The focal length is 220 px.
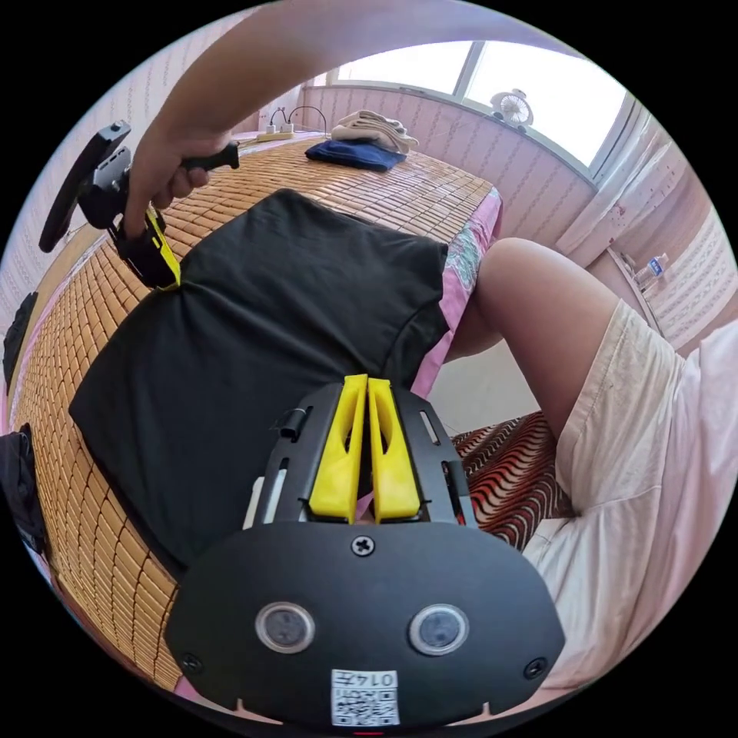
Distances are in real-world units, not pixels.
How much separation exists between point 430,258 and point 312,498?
0.303 m

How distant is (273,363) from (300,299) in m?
0.076

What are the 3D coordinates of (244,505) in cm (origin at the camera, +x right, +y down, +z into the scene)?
(-10.2, 10.3, 13.6)

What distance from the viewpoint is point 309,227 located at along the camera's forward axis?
0.257m

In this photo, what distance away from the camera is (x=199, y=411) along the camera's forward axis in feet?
0.509

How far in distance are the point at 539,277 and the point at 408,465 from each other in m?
0.336

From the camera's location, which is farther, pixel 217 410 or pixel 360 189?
pixel 360 189

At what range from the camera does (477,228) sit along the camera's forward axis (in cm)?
39.0

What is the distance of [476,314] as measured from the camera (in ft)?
1.288

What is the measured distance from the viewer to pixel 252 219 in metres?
0.248

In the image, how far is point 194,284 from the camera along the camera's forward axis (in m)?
0.190

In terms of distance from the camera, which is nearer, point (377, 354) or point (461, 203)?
point (377, 354)

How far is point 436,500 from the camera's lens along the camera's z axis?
0.061 meters

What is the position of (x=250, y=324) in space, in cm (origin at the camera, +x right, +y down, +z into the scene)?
(-12.3, -5.1, 19.3)

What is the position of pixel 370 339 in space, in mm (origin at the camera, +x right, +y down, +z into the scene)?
(-1, -36, 210)

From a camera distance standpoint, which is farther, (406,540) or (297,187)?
(297,187)

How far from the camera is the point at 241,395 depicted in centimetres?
16.9

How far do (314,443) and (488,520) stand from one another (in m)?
0.240

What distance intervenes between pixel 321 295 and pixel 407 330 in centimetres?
9.8

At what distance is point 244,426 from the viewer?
160mm

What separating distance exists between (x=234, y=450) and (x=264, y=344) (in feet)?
0.327

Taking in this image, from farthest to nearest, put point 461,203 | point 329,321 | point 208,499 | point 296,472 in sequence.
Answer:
point 461,203
point 329,321
point 208,499
point 296,472

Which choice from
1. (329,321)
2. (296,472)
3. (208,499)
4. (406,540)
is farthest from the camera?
(329,321)
